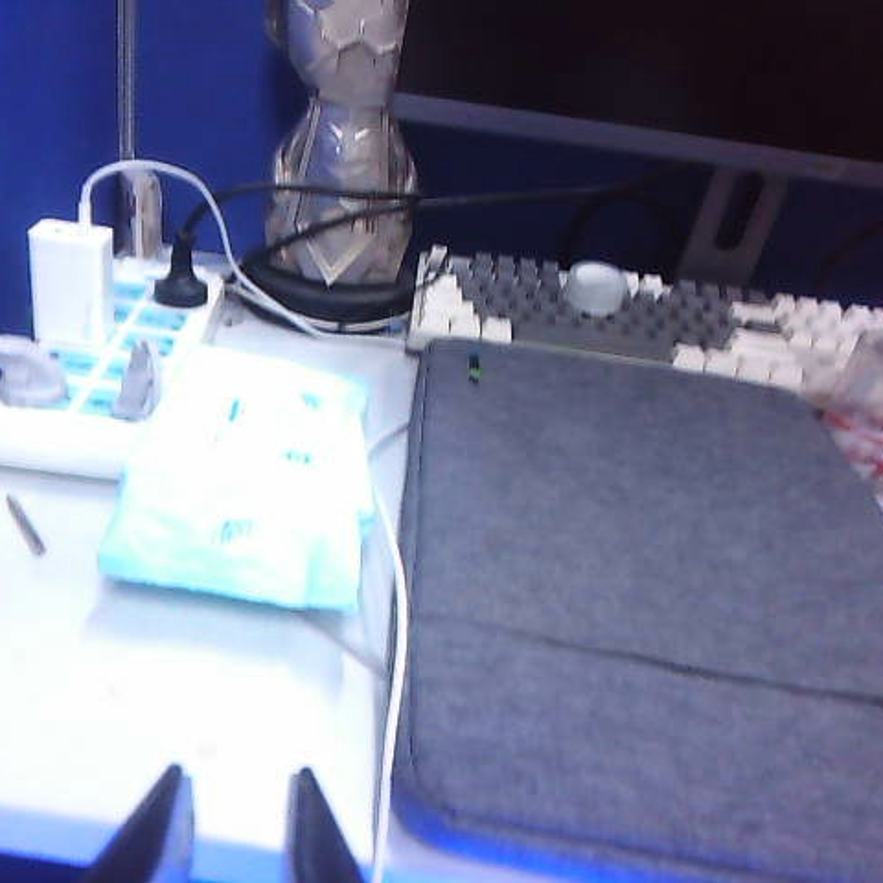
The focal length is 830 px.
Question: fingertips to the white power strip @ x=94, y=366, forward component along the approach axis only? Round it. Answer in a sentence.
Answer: Along the tool axis, the white power strip @ x=94, y=366 sits beyond the tool tip by 16 inches.

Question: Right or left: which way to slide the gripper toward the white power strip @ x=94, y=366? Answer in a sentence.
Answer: To grasp the white power strip @ x=94, y=366, the jaws have to slide left.

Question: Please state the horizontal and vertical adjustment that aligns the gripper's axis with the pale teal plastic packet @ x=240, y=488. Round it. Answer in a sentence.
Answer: To center the pale teal plastic packet @ x=240, y=488 on the tool axis, the gripper moves 1 inch left and 5 inches down.

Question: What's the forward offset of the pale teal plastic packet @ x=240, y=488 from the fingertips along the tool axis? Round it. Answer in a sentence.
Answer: The forward offset of the pale teal plastic packet @ x=240, y=488 from the gripper's fingertips along the gripper's pointing direction is 10 inches.

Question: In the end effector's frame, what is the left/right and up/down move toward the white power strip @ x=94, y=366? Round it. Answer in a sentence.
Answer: Aligning the claw with the white power strip @ x=94, y=366 in gripper coordinates takes 5 inches left and 5 inches down.

